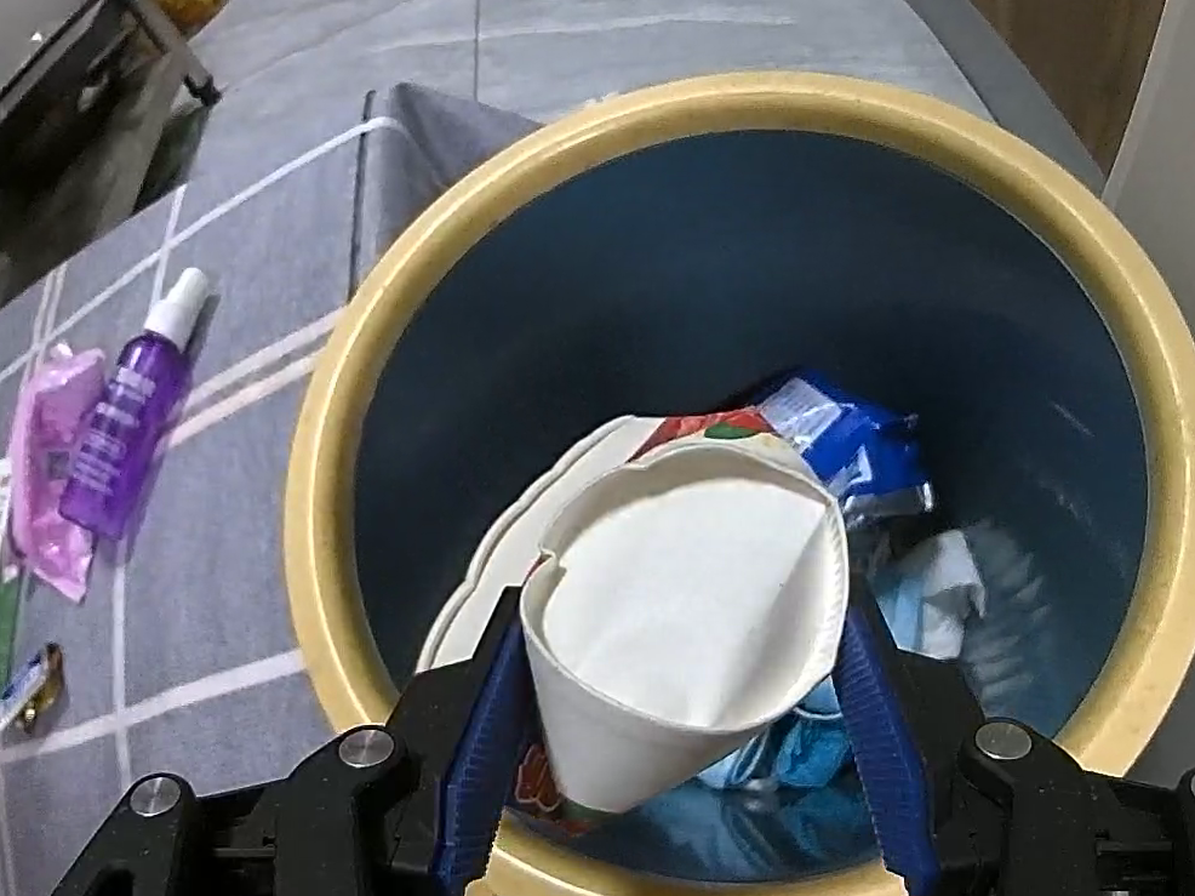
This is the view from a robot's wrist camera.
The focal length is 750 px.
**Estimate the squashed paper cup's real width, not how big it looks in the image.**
~5.1 cm

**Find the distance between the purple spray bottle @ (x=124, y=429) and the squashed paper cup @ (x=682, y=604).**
~27.2 cm

